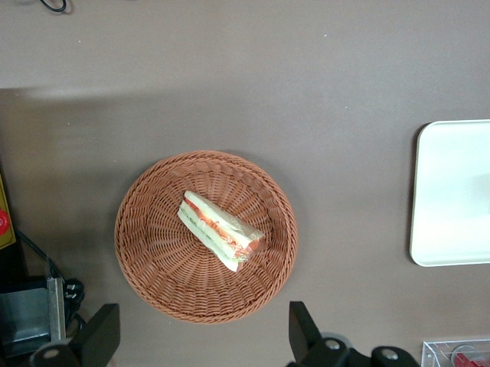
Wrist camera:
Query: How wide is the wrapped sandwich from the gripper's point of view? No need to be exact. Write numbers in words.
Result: Six centimetres
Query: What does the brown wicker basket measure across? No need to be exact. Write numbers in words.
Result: Twenty-nine centimetres
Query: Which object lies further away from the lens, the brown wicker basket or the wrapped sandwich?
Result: The brown wicker basket
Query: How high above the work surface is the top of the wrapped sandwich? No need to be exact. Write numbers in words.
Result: Thirteen centimetres
